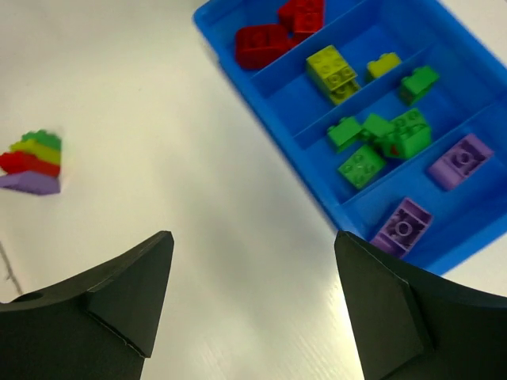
> If the image were flipped so that left becomes right, which side of the purple lego at x=469, y=154 would the green lego at x=363, y=165 be on, right or left?
right
> Suppose a sheet of paper hides the photo's left half. Would most of the bright-blue compartmented plastic tray at x=465, y=103 be hidden?
no
> Sharing only one half of the picture, left or right, which half would mostly leave out the green lego at x=363, y=165?
left
> To make space for a caption beside the purple brick at x=32, y=182, away from the purple lego at x=469, y=154, should the image be padded on the left or right edge?
left
